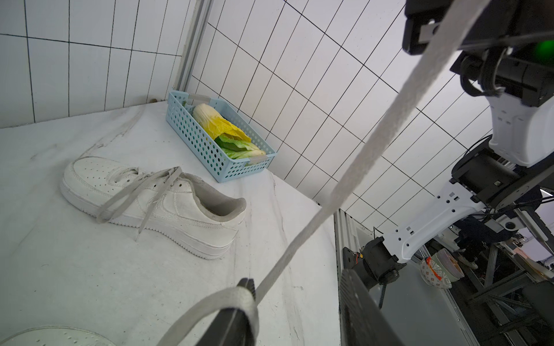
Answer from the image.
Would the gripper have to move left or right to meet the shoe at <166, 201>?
left

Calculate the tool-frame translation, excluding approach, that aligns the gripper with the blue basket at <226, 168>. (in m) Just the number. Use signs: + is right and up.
-0.146, -0.114

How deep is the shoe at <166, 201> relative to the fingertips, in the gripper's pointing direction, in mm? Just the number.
181

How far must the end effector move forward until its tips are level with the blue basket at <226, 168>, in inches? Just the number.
14.2

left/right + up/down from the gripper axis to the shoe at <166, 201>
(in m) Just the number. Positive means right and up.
-0.181, -0.078

